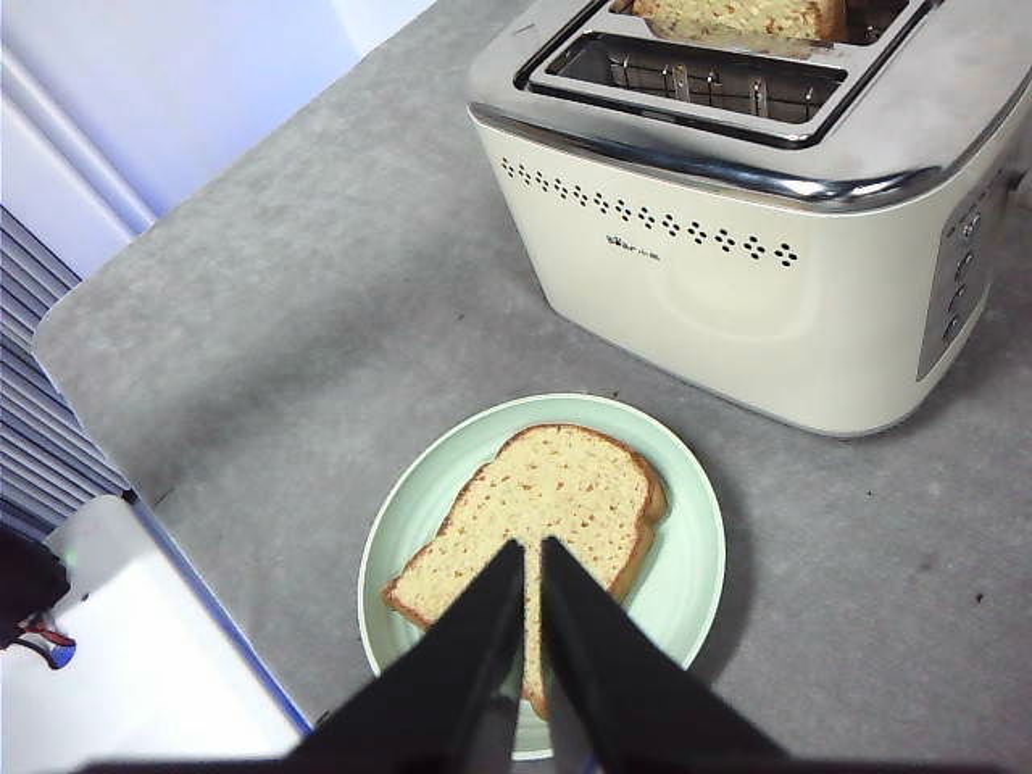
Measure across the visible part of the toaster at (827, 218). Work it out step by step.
Real size: about 23.8 cm
Edge pixels: (513, 218), (998, 218)
Size in pixels = 998 - 513 = 485 px
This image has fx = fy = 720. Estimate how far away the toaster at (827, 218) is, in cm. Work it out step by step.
Depth = focal length * real size / size in pixels = 720 * 23.8 / 485 = 35.3 cm
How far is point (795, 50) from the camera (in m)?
0.314
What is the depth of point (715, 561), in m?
0.363
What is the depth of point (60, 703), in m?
0.455
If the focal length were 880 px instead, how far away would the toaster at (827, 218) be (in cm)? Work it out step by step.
Depth = focal length * real size / size in pixels = 880 * 23.8 / 485 = 43.2 cm
